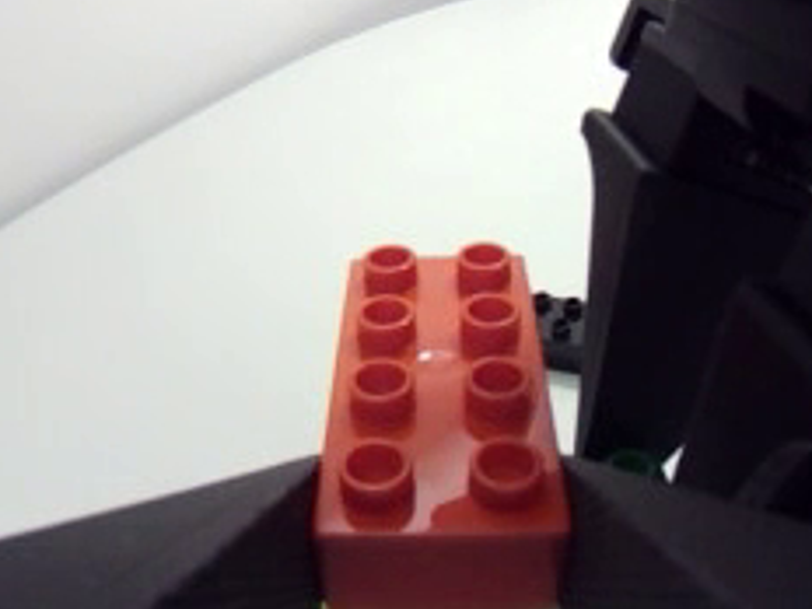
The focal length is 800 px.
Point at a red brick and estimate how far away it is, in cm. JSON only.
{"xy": [446, 393], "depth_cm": 11.2}
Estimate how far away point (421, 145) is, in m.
0.592
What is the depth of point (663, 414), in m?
0.151
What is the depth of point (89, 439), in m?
0.388
